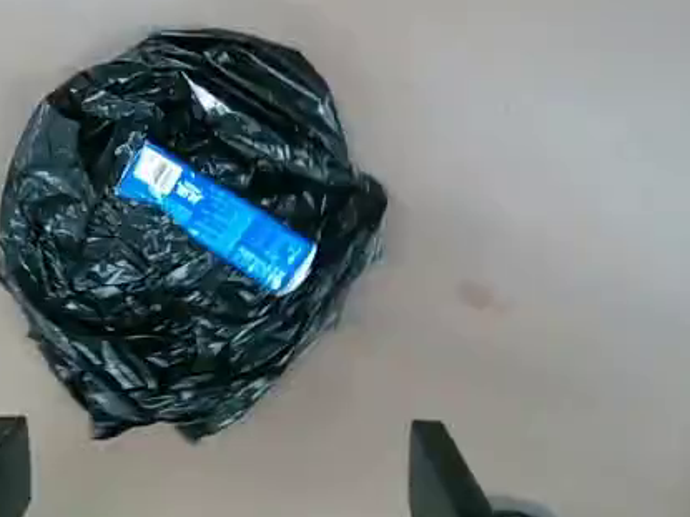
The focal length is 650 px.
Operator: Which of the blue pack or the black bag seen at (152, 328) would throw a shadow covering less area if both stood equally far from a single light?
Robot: The blue pack.
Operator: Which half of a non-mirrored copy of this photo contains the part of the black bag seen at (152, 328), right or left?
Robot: Left.
